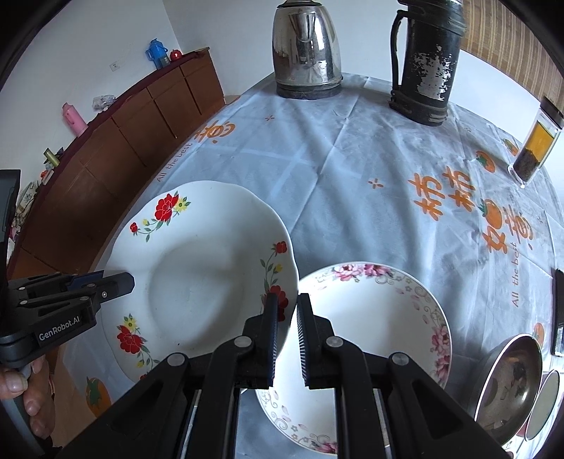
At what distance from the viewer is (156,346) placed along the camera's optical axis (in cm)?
14.4

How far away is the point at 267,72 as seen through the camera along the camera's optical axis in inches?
61.81

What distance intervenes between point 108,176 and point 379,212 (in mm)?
1915

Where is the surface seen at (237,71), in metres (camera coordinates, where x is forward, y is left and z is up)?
(1.666, 0.476, 1.747)

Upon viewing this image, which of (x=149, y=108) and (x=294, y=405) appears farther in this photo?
(x=149, y=108)

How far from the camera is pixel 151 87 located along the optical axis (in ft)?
4.00

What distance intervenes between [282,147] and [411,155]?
21.6 cm

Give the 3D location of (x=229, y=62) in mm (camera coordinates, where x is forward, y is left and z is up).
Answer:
(1573, 554, 1828)

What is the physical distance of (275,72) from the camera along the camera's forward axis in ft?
1.29

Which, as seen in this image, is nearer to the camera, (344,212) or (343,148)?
(344,212)

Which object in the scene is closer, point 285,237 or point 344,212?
point 285,237

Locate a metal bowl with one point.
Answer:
(511, 384)

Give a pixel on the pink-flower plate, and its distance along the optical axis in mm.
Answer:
(373, 328), 179 mm

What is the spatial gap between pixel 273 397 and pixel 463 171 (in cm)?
42.7

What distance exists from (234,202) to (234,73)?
235.2 cm

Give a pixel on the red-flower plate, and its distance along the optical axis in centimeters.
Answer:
[198, 279], 17.0 centimeters

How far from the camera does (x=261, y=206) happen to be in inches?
6.12

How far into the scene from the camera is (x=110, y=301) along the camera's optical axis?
0.14m

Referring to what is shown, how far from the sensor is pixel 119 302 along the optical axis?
0.15 metres

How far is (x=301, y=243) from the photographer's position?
0.807ft
